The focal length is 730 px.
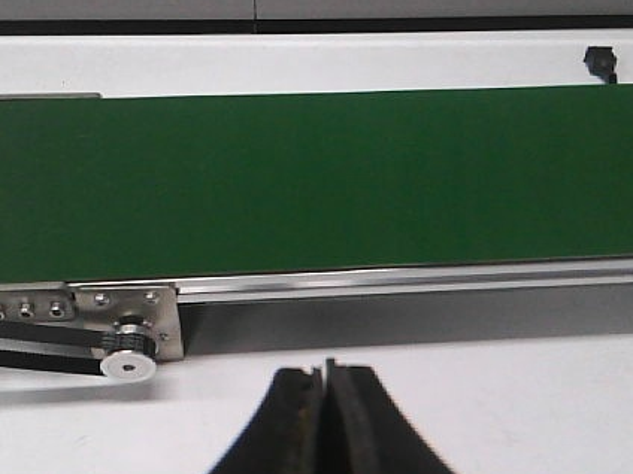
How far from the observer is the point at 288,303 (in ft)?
1.481

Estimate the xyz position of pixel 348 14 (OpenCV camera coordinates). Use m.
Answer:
(0.028, -0.195, 0.644)

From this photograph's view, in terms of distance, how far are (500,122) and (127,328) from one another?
0.848 ft

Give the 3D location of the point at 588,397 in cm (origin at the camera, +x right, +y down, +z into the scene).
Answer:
(15.4, 9.1, 41.3)

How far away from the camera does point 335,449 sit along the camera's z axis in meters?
0.106

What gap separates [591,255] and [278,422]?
0.328 m

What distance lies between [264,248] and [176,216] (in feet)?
0.175

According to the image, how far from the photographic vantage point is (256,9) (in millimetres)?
638

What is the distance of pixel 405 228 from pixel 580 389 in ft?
0.452

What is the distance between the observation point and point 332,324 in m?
0.443

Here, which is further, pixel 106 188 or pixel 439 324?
pixel 439 324

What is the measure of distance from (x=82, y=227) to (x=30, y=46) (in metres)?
0.296

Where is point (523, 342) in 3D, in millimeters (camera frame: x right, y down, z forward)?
(124, 63, 437)

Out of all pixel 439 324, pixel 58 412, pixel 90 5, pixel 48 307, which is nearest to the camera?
pixel 48 307

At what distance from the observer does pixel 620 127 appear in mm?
462

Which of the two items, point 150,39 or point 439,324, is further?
point 150,39

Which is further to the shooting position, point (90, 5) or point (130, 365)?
point (90, 5)

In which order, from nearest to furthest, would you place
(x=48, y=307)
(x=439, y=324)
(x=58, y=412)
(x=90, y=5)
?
(x=48, y=307)
(x=58, y=412)
(x=439, y=324)
(x=90, y=5)

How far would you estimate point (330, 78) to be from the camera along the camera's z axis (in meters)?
0.604

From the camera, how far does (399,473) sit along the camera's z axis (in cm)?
8.3

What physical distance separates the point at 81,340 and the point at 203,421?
0.079 metres

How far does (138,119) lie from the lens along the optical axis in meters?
0.454

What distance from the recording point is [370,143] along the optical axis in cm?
44.6
